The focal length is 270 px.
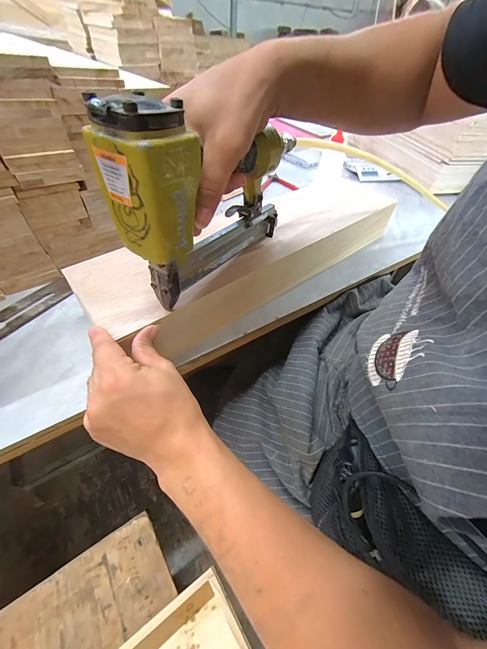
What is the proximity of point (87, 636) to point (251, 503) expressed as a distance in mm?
369

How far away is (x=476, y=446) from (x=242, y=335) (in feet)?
0.875

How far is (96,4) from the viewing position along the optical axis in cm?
45.0

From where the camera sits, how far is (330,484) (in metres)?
0.327

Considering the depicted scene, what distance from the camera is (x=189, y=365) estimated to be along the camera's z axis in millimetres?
346

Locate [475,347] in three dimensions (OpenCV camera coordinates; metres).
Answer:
(0.159, 0.015, 0.184)

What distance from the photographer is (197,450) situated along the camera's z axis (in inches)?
7.87

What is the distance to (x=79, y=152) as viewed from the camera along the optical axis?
0.347 m

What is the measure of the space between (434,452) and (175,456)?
0.176 meters

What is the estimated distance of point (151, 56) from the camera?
48.0 centimetres

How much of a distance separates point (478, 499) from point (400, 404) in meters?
0.075

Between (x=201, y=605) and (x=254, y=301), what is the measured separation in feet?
1.374

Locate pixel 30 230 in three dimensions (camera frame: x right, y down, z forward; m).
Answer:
(-0.282, -0.124, 0.356)

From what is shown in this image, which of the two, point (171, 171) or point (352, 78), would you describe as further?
point (352, 78)

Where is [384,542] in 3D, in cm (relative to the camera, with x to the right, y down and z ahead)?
(13.6, 21.0, 25.9)

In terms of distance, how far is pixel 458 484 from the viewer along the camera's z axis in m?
0.154

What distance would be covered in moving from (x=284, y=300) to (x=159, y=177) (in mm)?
284

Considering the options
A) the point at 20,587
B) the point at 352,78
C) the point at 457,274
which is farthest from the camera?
the point at 20,587

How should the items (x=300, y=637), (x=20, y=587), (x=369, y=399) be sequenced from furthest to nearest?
1. (x=20, y=587)
2. (x=369, y=399)
3. (x=300, y=637)

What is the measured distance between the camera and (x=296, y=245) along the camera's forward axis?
1.284 feet

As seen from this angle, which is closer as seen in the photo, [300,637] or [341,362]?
[300,637]

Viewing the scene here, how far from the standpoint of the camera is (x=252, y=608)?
0.162 m

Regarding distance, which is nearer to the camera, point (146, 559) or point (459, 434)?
point (459, 434)
